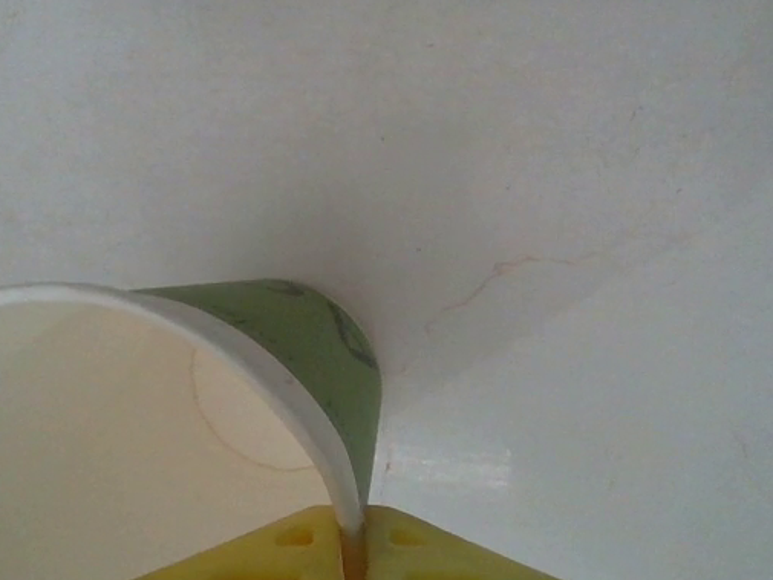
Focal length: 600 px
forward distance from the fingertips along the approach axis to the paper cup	4.0 centimetres
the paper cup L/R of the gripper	left
